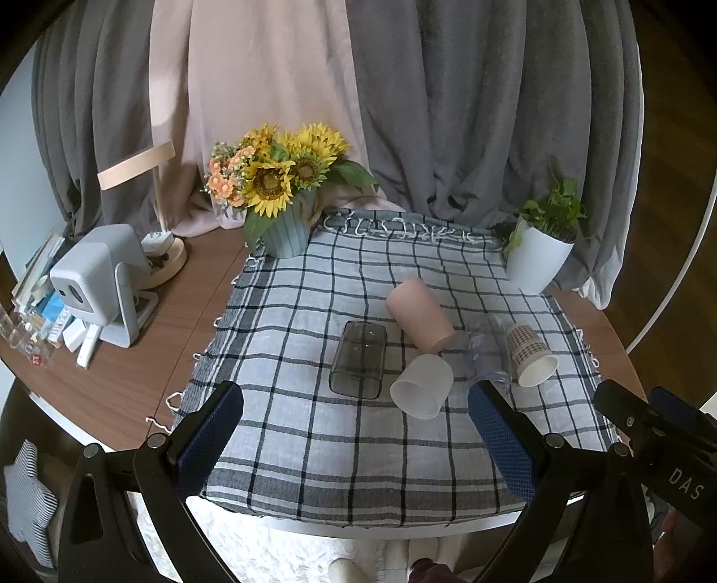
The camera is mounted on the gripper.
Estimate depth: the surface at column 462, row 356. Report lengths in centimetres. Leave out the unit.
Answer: 40.2
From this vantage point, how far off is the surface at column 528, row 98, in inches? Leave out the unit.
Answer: 15.1
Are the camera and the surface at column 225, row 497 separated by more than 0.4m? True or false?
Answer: false
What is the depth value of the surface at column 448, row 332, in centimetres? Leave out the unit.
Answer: 36.8
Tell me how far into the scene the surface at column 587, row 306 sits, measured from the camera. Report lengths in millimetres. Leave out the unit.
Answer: 519
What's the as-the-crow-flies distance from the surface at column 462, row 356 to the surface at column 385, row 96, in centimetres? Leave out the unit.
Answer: 50.7
